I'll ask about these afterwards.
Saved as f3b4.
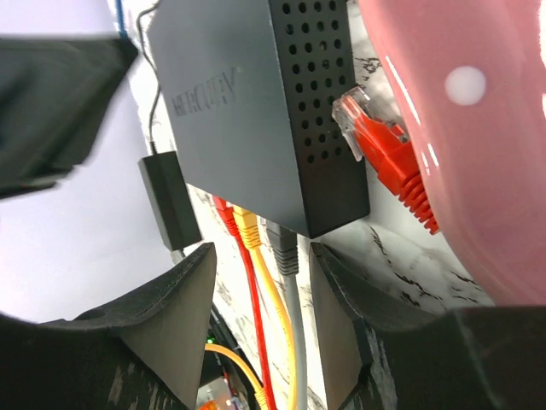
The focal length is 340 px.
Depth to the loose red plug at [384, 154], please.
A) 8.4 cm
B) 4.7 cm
A
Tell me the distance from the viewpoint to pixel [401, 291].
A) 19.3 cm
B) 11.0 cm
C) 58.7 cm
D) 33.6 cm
B
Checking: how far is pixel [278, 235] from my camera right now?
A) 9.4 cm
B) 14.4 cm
B
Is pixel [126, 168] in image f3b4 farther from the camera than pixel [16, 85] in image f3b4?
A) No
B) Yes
B
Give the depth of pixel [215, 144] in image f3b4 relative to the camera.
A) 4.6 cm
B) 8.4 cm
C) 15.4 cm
C
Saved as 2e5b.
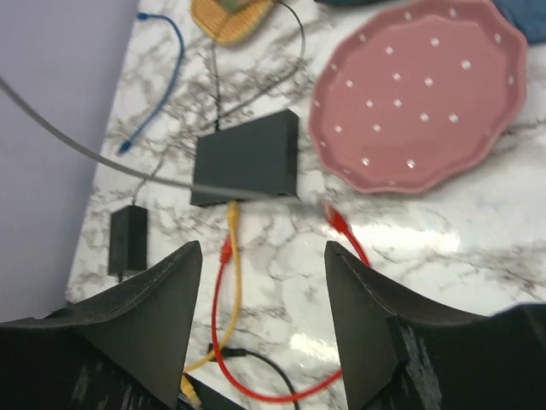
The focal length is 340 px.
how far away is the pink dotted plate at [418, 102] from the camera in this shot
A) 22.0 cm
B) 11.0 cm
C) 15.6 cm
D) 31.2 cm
D
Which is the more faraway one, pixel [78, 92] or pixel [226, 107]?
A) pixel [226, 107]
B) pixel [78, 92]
B
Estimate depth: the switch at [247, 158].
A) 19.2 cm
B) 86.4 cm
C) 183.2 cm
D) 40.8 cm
D
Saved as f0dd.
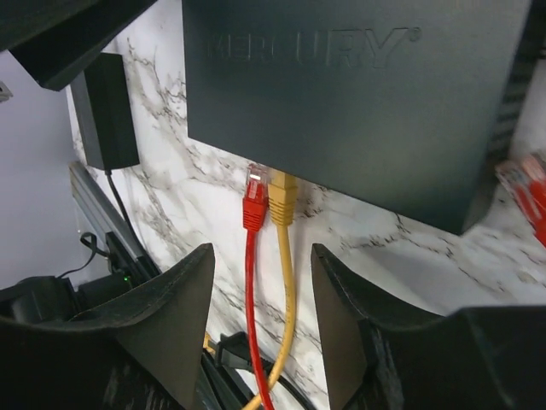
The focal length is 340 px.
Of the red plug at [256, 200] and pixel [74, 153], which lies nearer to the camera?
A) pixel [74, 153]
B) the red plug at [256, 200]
B
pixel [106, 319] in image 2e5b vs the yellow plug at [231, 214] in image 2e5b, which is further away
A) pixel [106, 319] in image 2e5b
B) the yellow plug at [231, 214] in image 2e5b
B
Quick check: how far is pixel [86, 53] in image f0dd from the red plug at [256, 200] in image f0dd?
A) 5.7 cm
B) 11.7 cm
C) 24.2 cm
B
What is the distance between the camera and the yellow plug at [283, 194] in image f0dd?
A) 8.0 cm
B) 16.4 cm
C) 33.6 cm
B
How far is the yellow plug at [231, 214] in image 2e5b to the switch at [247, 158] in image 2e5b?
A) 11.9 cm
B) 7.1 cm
B
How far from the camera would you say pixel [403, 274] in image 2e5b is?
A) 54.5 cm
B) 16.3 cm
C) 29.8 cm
C
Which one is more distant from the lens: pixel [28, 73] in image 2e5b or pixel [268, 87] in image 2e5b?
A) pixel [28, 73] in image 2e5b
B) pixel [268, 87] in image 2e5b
A
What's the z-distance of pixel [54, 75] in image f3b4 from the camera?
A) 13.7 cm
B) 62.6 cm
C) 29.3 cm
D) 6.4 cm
A
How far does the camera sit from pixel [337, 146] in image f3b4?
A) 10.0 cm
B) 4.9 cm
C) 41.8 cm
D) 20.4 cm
A
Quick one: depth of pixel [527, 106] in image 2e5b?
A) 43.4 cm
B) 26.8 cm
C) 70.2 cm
B
